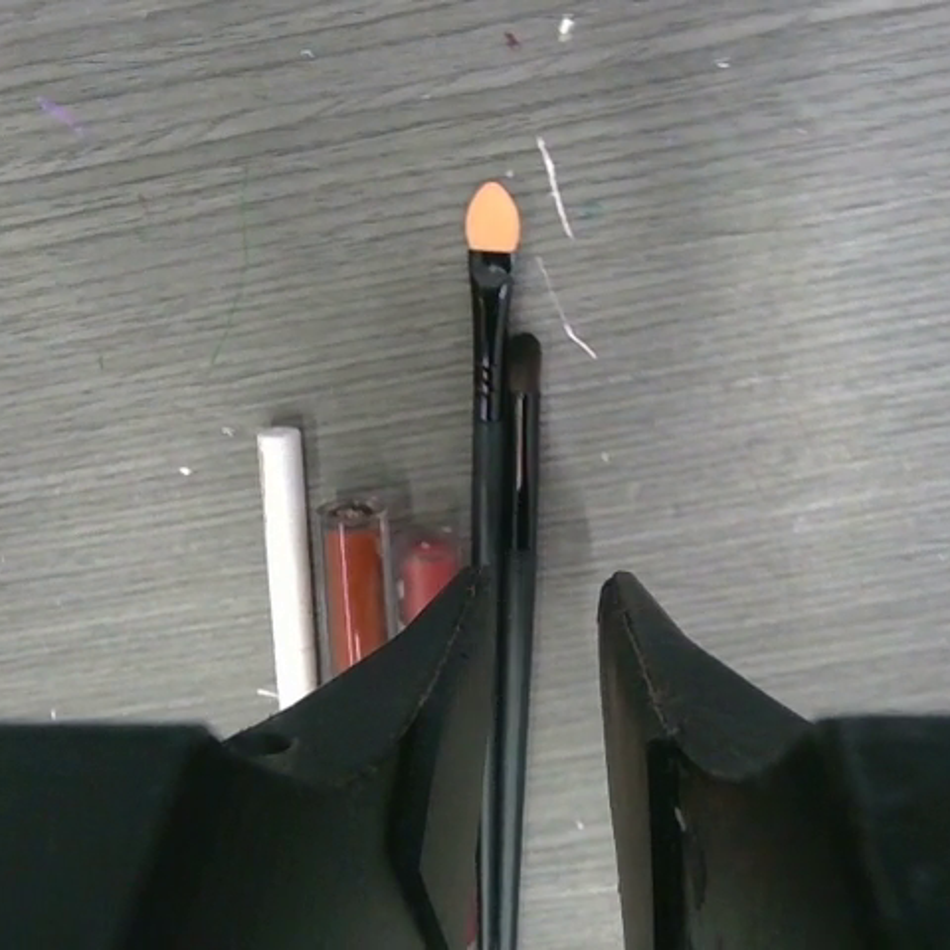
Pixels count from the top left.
The side-to-side move that centers the gripper on the white pencil is 4.7 cm to the left.
From the lens, the white pencil is about 15.5 cm away.
